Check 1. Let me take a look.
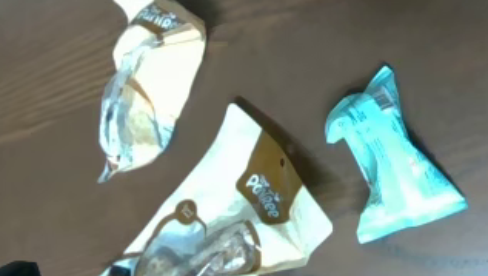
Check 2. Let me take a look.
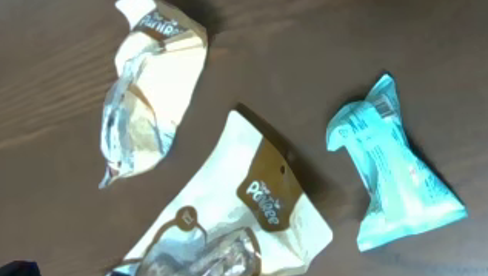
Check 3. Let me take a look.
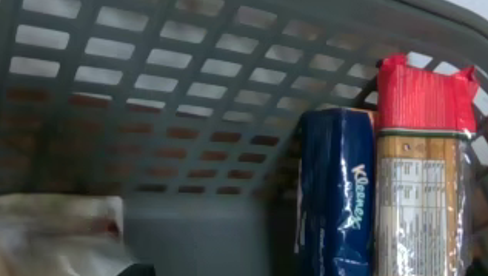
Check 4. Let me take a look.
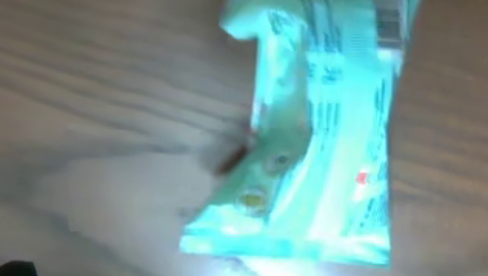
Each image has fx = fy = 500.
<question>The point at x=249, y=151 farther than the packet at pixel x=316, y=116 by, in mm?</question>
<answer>46 mm</answer>
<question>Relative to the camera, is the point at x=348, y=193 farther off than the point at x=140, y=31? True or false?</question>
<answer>false</answer>
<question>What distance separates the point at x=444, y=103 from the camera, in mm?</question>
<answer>203 mm</answer>
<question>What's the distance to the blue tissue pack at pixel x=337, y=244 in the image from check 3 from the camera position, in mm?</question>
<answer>346 mm</answer>
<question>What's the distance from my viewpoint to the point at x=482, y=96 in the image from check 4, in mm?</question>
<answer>200 mm</answer>
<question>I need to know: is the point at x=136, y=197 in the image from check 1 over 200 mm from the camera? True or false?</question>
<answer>true</answer>
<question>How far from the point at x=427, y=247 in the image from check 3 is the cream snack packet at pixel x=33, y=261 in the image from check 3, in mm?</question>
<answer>259 mm</answer>
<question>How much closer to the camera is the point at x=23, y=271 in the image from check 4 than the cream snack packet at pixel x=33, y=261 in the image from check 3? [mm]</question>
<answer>244 mm</answer>
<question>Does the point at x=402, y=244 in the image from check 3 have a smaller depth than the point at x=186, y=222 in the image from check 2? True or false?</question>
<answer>true</answer>
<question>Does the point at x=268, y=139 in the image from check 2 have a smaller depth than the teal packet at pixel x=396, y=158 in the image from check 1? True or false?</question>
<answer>false</answer>
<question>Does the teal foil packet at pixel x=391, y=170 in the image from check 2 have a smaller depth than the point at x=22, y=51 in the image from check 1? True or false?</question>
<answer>true</answer>
